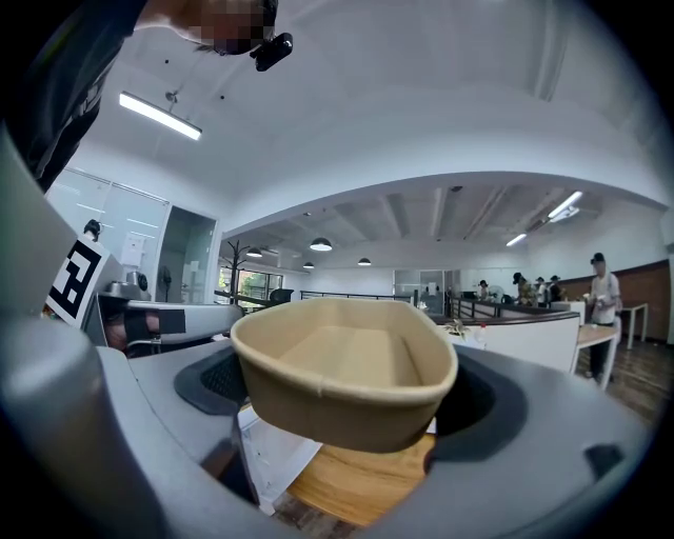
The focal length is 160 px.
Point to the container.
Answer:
[342,370]

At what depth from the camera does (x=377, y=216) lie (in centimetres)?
482.5

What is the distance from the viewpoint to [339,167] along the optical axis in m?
1.614

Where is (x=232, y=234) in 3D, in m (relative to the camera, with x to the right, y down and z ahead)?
(-2.079, -0.646, 2.748)

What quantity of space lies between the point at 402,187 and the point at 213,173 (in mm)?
3489

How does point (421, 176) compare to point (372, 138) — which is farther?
point (372, 138)

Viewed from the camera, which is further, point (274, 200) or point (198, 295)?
point (198, 295)

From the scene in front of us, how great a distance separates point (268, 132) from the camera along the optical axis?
2082 mm

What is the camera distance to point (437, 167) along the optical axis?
110.4 cm

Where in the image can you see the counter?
(358, 479)

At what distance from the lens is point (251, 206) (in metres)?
2.394

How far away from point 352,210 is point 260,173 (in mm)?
2808

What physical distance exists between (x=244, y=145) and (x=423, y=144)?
9.796 ft

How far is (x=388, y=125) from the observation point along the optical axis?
4.623 ft

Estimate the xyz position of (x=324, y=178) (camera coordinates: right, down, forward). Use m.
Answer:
(-0.155, -1.020, 1.683)

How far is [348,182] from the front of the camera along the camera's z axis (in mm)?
1511

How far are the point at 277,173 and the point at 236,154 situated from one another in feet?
4.273

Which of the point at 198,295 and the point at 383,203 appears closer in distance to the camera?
the point at 198,295

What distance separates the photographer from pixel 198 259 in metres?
2.578
